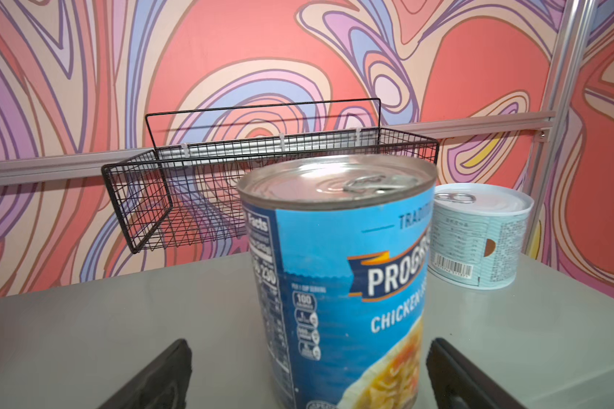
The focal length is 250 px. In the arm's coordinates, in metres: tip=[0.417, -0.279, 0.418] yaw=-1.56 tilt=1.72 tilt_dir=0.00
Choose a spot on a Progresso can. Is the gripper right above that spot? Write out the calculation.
Progresso can: pixel (336, 265)
Spot straight below the gripper: (307, 356)
Offset right in the image ~ 0.011 m
Offset up in the image ~ -0.001 m
Image right, in the arm's axes = (cos(yaw), sin(yaw)) = (cos(-1.56), sin(-1.56)) = (0.011, -1.000)
Image up, in the arm's axes = (-sin(yaw), cos(yaw)) = (1.000, 0.011)
Move = offset right * image right + offset up * image up = 0.011 * (0.011, -1.000) + (-0.001) * (1.000, 0.011) = (-0.001, -0.011) m
Target = tip + move = (0.417, -0.279) + (-0.001, -0.011) = (0.416, -0.290) m
Length of the move = sqrt((-0.001)**2 + (-0.011)**2) = 0.011 m
Lined up (within 0.02 m)? 0.011 < 0.02, so yes
